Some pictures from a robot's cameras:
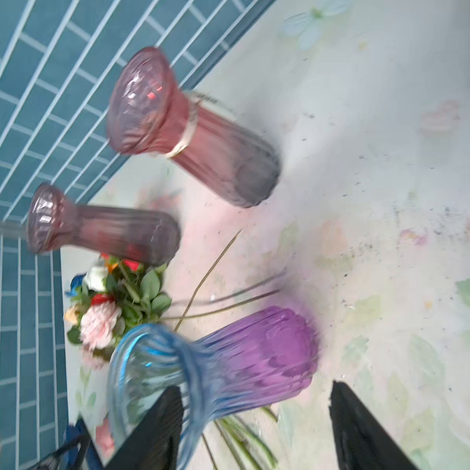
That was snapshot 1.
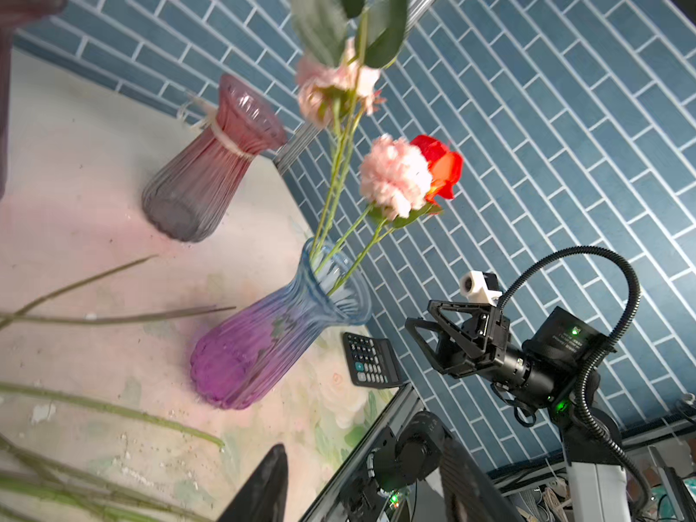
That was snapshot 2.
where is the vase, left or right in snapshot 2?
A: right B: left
B: left
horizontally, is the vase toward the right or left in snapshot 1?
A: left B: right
A: left
